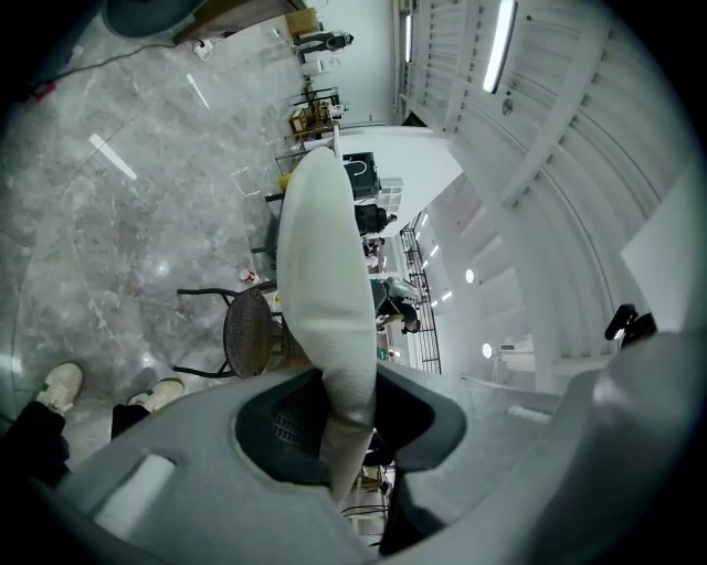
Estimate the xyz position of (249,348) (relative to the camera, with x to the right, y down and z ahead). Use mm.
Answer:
(-451, 300, 643)

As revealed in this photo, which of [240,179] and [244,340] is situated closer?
[244,340]

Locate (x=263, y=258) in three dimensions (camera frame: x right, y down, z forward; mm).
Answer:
(-834, -209, 1477)

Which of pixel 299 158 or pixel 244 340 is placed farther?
pixel 299 158

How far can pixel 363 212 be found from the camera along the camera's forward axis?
2.623 meters

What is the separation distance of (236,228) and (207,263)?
41.3cm

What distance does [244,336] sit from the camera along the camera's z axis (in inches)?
24.71

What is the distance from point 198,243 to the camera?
2.482 feet

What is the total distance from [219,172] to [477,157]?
305.9 cm

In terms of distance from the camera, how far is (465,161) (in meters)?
1.968

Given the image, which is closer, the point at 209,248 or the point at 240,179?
the point at 209,248

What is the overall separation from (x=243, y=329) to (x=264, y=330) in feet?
0.563

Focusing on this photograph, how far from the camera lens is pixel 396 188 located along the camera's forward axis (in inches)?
147.20

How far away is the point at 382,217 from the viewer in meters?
2.692

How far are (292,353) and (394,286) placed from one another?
1345 mm

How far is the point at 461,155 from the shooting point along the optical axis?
6.632ft

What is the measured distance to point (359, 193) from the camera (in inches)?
104.14

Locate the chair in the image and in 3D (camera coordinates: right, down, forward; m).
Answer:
(249,332), at (-0.456, 0.234, 0.662)

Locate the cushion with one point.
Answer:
[322, 255]
